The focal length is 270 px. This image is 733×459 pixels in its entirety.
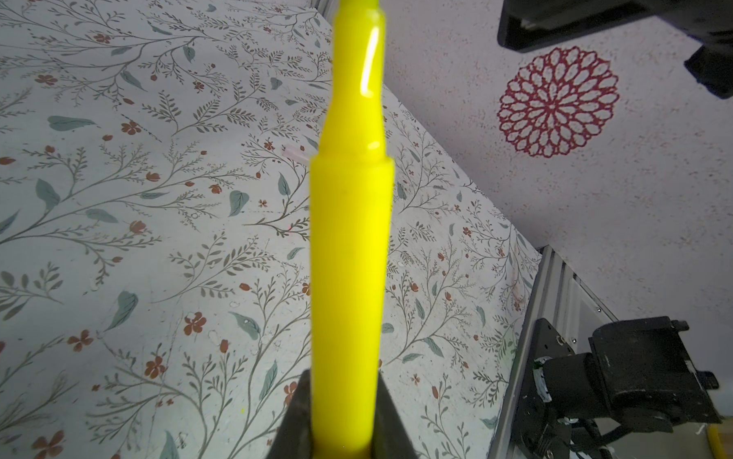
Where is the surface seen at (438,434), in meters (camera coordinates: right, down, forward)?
(0.069, 0.188, 0.278)

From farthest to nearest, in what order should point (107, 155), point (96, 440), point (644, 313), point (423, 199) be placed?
1. point (644, 313)
2. point (423, 199)
3. point (107, 155)
4. point (96, 440)

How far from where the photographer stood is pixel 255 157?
324 millimetres

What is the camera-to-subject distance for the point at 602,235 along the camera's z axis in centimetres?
55.4

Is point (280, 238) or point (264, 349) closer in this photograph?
point (264, 349)

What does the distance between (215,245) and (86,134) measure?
0.508 feet

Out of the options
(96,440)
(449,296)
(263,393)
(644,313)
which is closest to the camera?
(96,440)

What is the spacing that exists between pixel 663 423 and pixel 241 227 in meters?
0.44

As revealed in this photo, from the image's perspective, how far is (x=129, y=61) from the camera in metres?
0.29

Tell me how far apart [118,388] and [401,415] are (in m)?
0.23

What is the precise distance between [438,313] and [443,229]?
140 millimetres

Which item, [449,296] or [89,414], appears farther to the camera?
[449,296]

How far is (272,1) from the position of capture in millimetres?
568

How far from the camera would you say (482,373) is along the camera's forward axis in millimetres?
347

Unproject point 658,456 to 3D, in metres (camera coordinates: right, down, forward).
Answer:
(0.413, 0.300, 0.433)

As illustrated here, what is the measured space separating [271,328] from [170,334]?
0.08 metres

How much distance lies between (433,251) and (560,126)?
339 mm

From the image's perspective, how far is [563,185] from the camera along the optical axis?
1.819 ft

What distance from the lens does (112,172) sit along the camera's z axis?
0.23m

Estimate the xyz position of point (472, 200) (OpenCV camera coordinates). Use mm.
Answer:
(200, -53, 548)

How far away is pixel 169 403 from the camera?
181 mm

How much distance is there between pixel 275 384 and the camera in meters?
0.22

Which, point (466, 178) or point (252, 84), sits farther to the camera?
point (466, 178)
